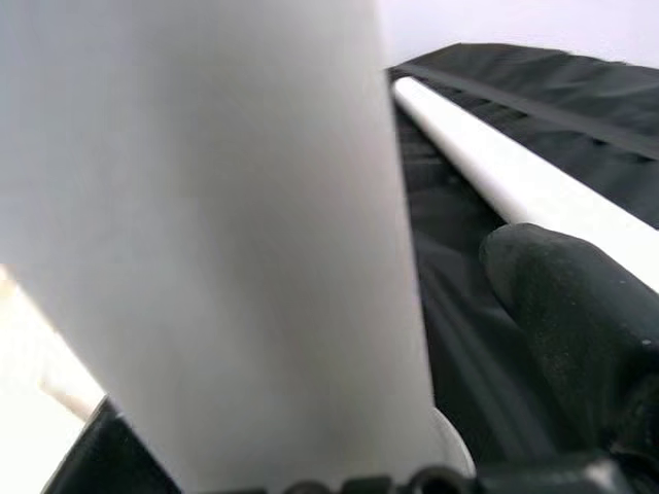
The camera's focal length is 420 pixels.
1. In the actual world, the point at column 331, row 205 is how far from the point at column 576, row 329? Measure in inches. No need to be exact.
2 inches.
2. If you measured from the camera, would the point at column 576, row 329 or the point at column 173, row 287 be closer?
The point at column 173, row 287.
3. Measure the straight-line distance from the point at column 594, row 314 to the point at column 173, row 287. Measure in inches. No need to be exact.
2 inches.
